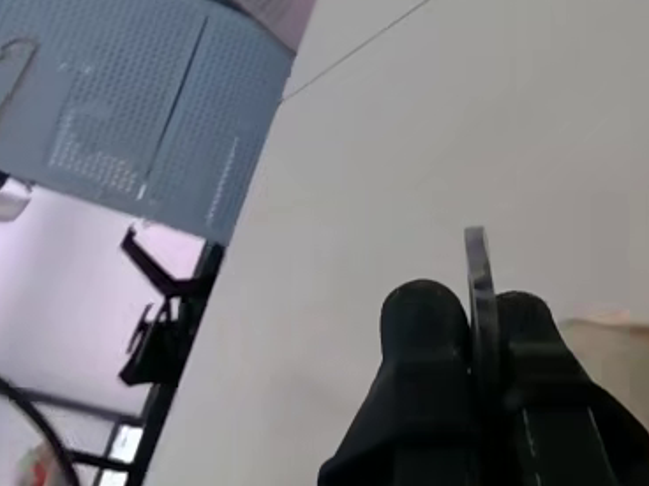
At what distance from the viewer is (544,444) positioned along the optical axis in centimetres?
6.2

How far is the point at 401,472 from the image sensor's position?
0.199 feet

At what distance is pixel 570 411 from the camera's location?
66 millimetres

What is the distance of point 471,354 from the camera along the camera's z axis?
8.2cm

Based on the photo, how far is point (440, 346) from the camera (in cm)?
7.9

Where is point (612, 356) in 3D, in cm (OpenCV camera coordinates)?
(5.3, 2.1, 12.1)

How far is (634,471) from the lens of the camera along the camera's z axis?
0.212 ft

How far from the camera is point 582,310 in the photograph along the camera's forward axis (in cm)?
15.0

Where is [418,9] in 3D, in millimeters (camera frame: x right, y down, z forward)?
(50, -120, 357)

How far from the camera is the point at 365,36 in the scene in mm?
441

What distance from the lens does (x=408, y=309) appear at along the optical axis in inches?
3.44

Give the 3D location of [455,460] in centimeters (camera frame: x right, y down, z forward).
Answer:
(1.2, 2.0, 6.1)
